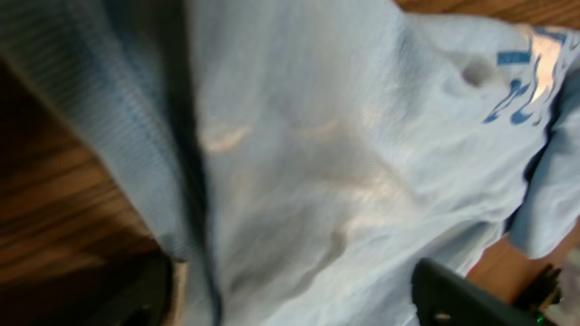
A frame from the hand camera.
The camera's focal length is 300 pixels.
Prompt: left/right distance from the fingertips to the grey fabric garment at (372,107)
Give it in millimeters.
Response: right: 25

Prompt: How far ahead of your fingertips is the grey fabric garment at (372,107), counting only the way the gripper faces, in millimeters? Just the number.
Response: 17

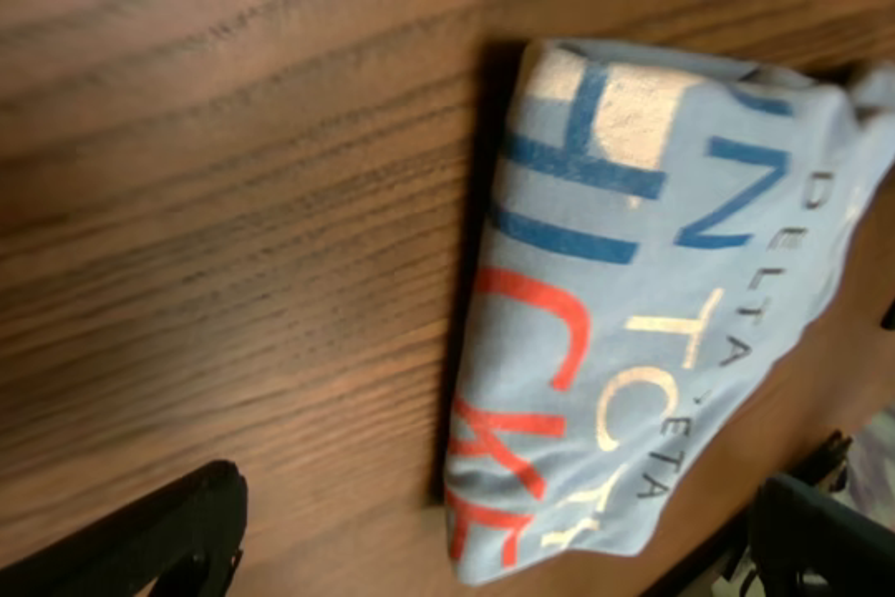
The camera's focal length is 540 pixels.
Prompt: left/right distance from the fingertips to the grey fabric garment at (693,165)
Give it in millimeters.
Response: right: 55

Prompt: How far ahead of your fingertips is the grey fabric garment, counting only the way the gripper faces, in millimeters? Just the number.
Response: 85

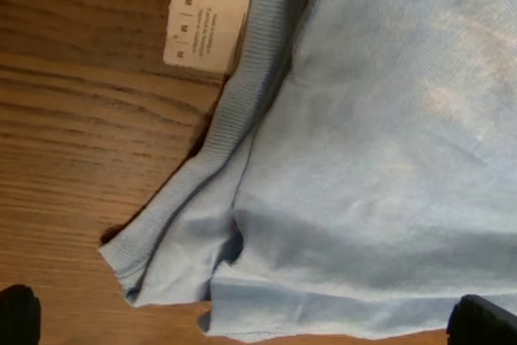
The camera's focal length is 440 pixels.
Prompt: left/right distance from the fingertips to the grey fabric garment at (449,169)
Give it in millimeters.
Response: right: 86

Prompt: How far ahead of your fingertips is the grey fabric garment at (449,169), counting only the way the gripper faces, in millimeters? Just the number.
Response: 92

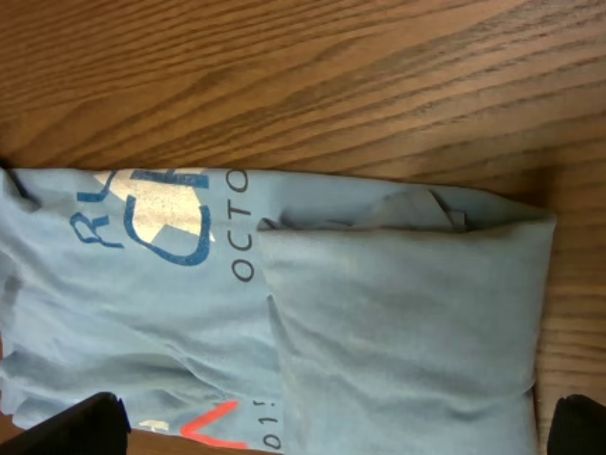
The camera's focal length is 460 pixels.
Prompt: left/right distance from the fingertips to the grey fabric garment at (319,337)
Give it in millimeters.
Response: left: 10

Prompt: How far ahead of your fingertips is the grey fabric garment at (319,337), counting only the way the gripper faces, in millimeters? Just the number.
Response: 104

